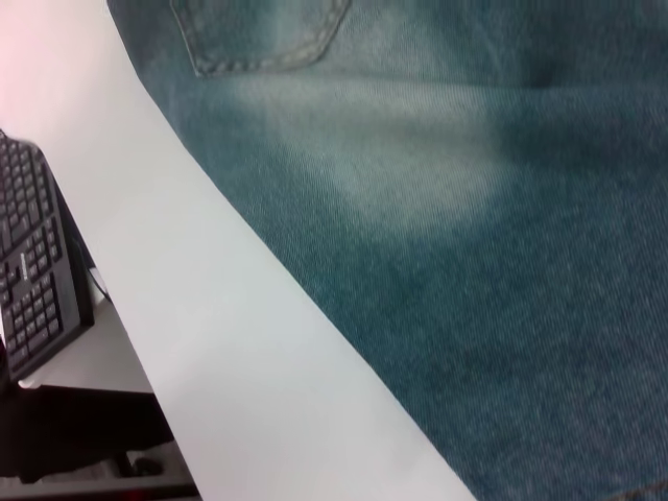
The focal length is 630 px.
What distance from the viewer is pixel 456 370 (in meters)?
0.219

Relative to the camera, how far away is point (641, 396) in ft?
0.621

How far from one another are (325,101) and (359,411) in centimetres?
13.5

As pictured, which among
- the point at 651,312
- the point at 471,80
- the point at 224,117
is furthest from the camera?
the point at 224,117

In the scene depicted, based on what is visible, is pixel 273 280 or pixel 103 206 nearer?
pixel 273 280

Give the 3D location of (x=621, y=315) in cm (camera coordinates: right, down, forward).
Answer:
(8.7, 2.0, 19.7)

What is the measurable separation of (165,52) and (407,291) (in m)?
0.207

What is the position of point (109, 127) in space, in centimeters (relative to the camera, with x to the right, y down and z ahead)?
(-13.4, -7.2, 37.0)

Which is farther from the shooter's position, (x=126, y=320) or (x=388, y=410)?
(x=126, y=320)

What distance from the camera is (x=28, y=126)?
422 millimetres

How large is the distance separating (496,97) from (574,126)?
32mm

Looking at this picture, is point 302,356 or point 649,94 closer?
point 649,94

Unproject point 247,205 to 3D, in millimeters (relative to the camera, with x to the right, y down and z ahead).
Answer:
(-43, -22, 292)

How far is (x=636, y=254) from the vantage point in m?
0.198

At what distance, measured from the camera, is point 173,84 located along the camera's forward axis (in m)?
0.339

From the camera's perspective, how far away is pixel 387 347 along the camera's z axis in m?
0.237

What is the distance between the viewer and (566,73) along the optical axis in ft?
0.726

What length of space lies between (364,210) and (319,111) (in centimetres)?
5.6

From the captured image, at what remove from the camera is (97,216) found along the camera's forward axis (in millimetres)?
358

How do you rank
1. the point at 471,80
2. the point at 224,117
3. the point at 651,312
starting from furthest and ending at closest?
1. the point at 224,117
2. the point at 471,80
3. the point at 651,312

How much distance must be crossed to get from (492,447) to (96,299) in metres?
0.546

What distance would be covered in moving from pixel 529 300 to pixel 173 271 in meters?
0.178

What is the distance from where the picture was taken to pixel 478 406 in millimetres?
214
